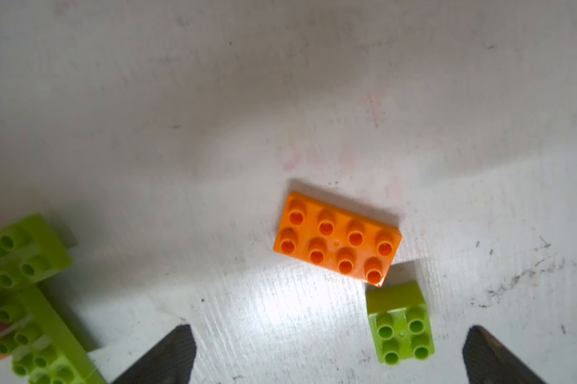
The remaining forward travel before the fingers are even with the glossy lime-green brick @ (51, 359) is 3.9 cm.
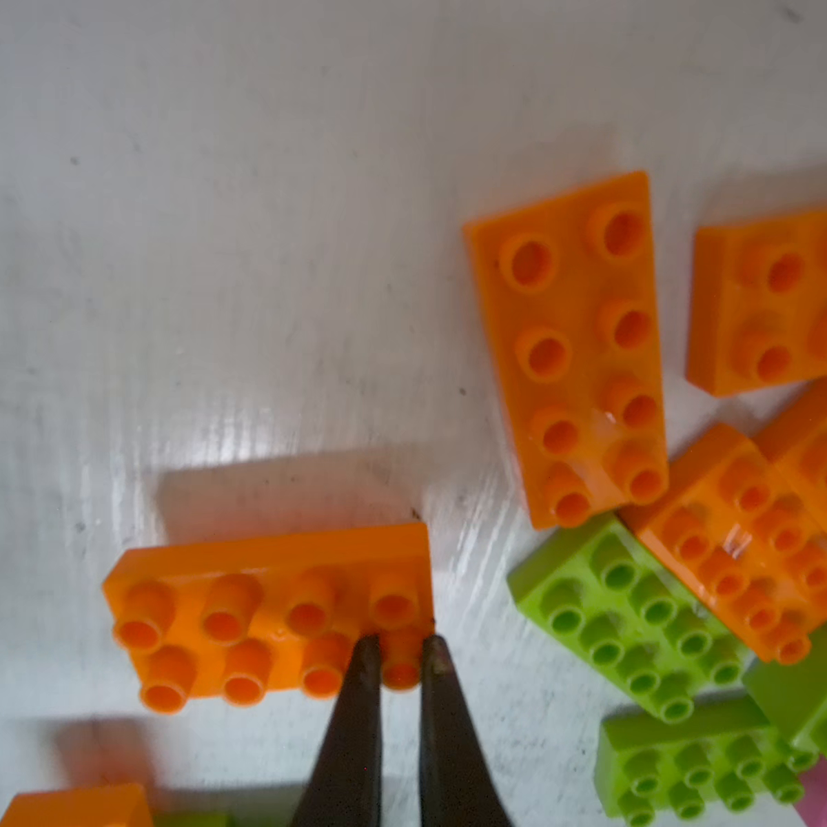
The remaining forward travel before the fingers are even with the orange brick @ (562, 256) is 2.6 cm.
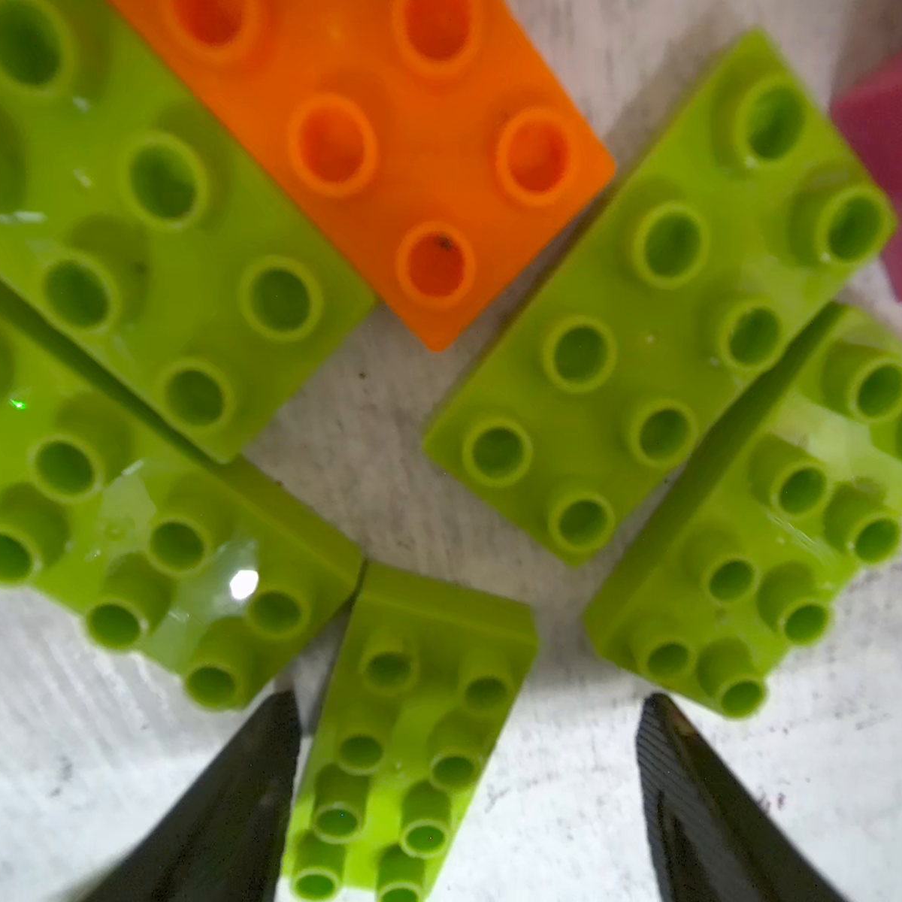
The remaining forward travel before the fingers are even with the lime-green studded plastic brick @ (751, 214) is 0.9 cm.
